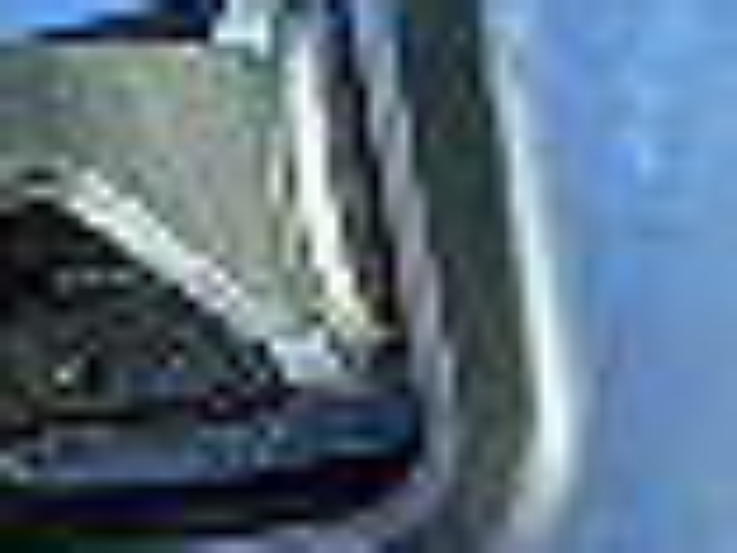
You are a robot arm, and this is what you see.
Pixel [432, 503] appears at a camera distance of 391 millimeters.
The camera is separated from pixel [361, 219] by 357 millimeters.
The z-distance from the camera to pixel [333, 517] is 398 millimeters.
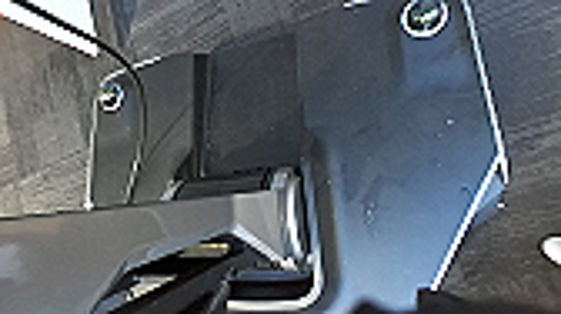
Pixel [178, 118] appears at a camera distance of 496 millimeters.
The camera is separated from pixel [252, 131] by 476 millimeters.
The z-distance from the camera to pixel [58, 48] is 990 millimeters.
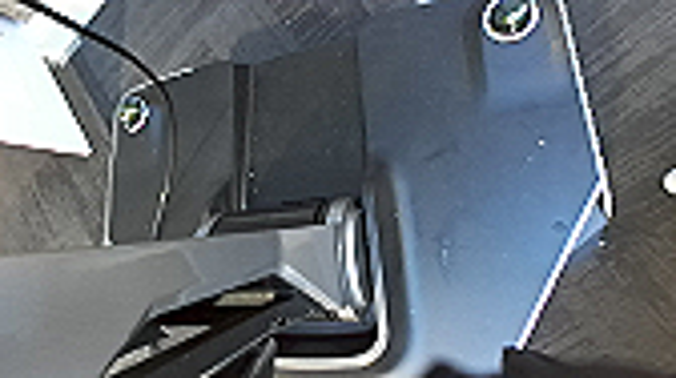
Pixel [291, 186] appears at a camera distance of 466 millimeters.
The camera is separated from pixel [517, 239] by 337 millimeters.
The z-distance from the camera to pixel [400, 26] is 424 millimeters.
